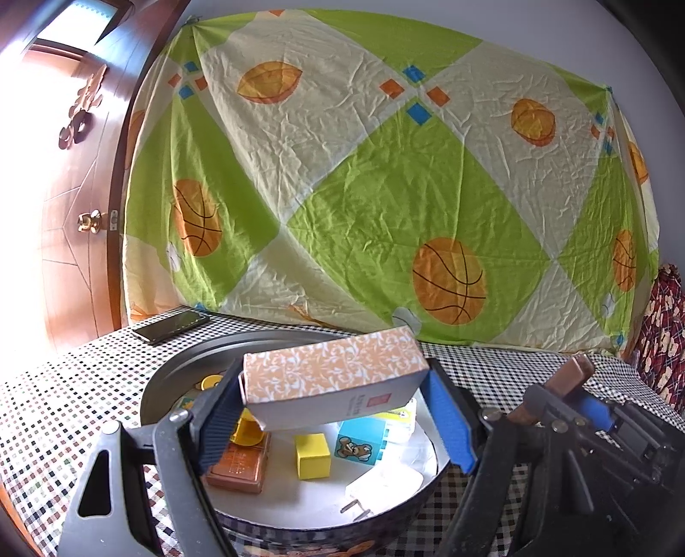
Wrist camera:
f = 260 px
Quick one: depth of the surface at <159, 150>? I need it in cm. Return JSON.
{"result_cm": 44.6}
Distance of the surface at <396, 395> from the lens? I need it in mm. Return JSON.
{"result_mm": 110}
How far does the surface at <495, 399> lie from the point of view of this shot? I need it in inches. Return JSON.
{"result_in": 11.8}
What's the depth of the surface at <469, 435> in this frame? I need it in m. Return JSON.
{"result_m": 0.064}
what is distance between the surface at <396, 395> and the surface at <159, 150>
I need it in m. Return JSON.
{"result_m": 0.673}
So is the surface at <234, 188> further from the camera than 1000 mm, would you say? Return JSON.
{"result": false}
